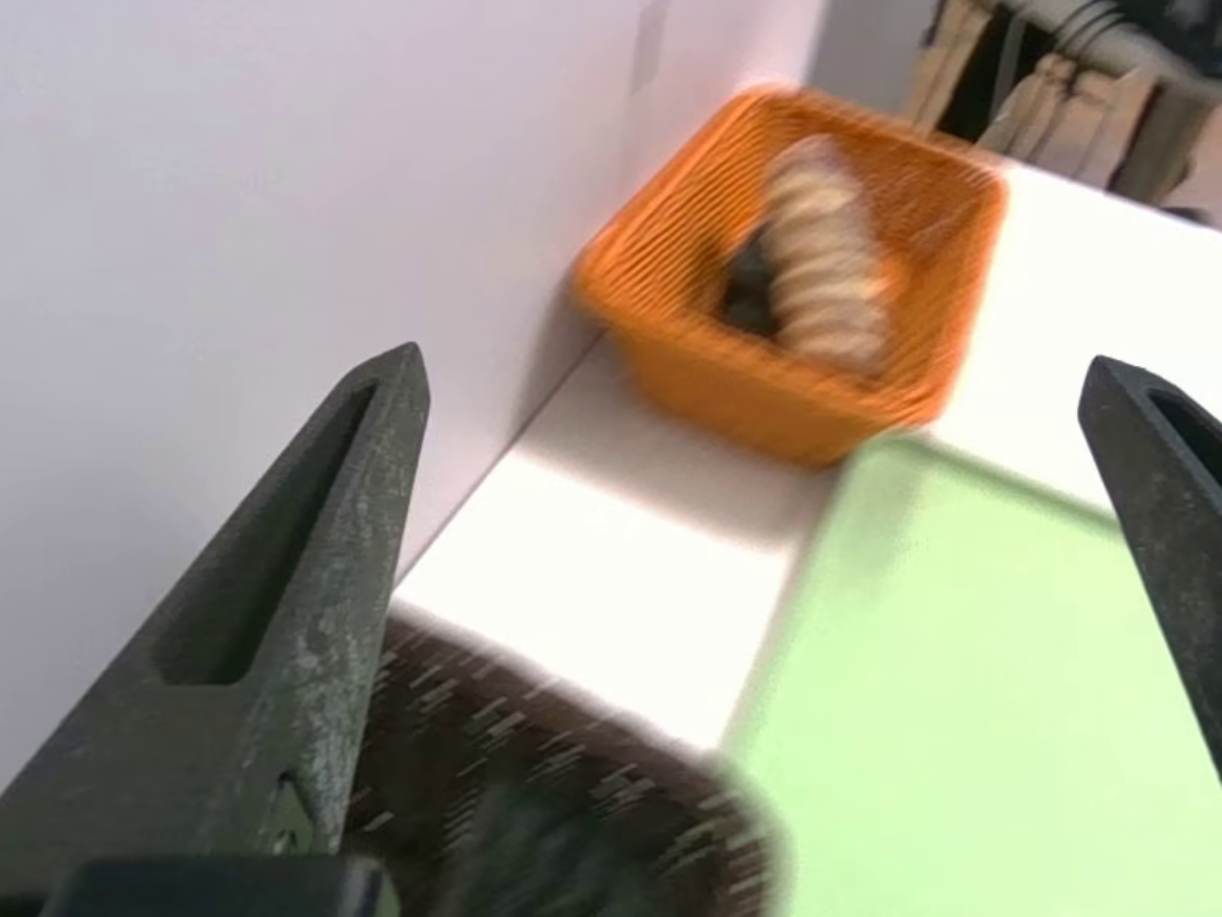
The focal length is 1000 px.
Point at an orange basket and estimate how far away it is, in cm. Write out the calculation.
Position in the image: (721, 377)
Edge pixels: (622, 209), (967, 338)
Apparent size = √((967 − 622)² + (338 − 209)²) = 368 px
Physical size ≈ 19.9 cm
Distance from the camera = focal length × physical size ÷ apparent size = 1000 × 19.9 ÷ 368 = 54.1 cm
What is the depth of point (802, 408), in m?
0.48
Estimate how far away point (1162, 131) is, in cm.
138.5
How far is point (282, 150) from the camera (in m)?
0.28
